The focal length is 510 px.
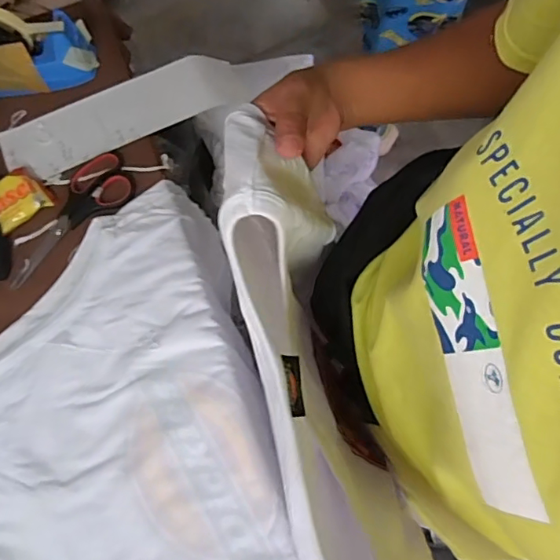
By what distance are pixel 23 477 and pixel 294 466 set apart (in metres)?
0.330

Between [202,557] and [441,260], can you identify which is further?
[202,557]

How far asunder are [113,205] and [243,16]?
1230 mm

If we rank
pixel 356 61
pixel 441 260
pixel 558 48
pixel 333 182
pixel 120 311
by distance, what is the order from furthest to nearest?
pixel 333 182, pixel 120 311, pixel 356 61, pixel 441 260, pixel 558 48

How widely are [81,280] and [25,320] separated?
73 mm

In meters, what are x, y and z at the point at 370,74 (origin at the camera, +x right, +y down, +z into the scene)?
(0.069, -0.161, 0.393)

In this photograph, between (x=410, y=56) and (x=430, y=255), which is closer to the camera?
(x=430, y=255)

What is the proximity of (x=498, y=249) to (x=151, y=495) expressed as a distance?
40.7cm

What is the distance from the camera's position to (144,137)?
60.0cm

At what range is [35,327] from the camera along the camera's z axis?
0.540 metres

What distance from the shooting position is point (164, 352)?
52.9cm

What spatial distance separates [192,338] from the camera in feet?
1.761

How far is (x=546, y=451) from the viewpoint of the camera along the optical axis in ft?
0.763

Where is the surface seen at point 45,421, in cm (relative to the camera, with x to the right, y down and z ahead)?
(-23.7, 14.1, 51.5)

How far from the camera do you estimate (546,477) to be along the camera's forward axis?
234 millimetres

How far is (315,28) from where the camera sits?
1.583 metres

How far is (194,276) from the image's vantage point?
1.827ft

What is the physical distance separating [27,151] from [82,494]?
0.388 metres

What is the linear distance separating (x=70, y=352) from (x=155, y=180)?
0.702 ft

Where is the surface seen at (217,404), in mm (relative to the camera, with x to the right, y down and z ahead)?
(-64, 123, 522)

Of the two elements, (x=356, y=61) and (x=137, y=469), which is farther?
(x=137, y=469)

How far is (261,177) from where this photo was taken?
305 millimetres

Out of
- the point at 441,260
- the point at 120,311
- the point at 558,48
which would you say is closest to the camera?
the point at 558,48
